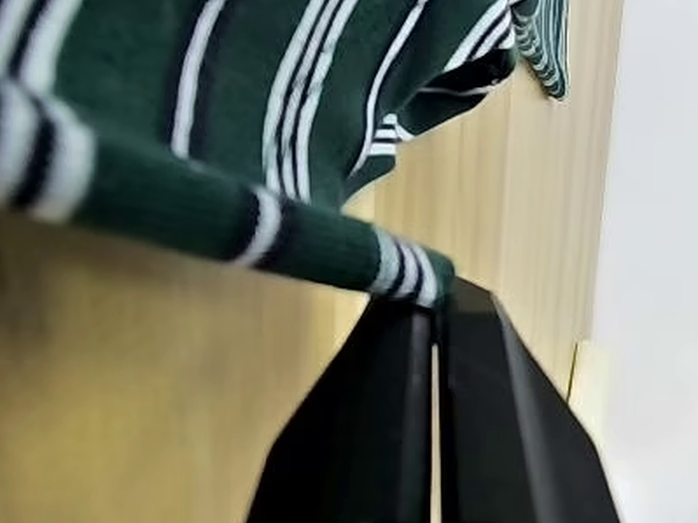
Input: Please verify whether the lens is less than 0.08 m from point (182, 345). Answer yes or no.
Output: no
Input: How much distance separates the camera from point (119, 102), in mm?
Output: It's about 86 mm away.
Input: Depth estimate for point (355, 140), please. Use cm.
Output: Close to 13 cm.
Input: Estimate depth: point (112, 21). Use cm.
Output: Somewhere near 8 cm.
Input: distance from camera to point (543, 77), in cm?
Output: Approximately 30 cm.
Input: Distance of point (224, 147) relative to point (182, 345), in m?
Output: Around 0.04 m, point to point.
